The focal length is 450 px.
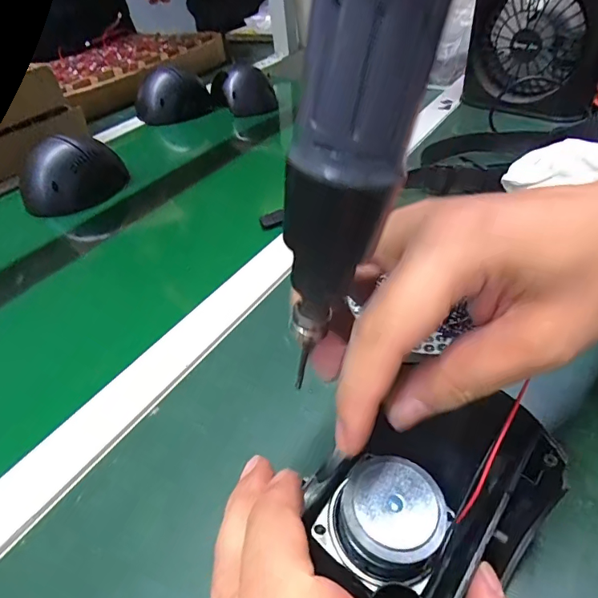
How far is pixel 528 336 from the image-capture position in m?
0.155

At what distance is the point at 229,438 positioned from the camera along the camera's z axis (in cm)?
27.9

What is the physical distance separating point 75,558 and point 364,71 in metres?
0.262

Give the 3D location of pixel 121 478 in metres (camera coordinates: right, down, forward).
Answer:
(-0.104, 0.105, 0.265)

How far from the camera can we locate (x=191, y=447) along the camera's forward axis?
27.7 centimetres

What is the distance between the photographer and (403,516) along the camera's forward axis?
187 mm

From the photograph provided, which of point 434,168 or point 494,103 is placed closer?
point 434,168

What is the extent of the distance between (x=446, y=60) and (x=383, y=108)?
2.951 feet

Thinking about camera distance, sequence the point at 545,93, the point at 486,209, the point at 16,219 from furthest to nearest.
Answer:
1. the point at 545,93
2. the point at 16,219
3. the point at 486,209

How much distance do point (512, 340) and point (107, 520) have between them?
0.228 meters

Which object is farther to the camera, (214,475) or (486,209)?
(214,475)

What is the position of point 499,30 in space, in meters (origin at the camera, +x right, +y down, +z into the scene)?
(0.255, -0.341, 0.574)

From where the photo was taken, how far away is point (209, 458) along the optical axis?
27.3 cm

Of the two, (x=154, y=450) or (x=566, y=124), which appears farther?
(x=566, y=124)

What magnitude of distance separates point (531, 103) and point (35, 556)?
0.699 metres

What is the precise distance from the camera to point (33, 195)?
1.714ft

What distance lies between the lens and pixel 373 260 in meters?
0.168

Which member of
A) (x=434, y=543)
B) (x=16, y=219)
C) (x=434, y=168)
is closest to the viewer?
(x=434, y=543)

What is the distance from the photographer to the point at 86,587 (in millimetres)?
223

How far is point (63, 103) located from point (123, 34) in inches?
14.65

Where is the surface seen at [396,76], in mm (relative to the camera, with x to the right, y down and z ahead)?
(22, -51, 103)

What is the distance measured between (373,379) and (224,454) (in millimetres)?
158

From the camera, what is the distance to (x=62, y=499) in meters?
0.257
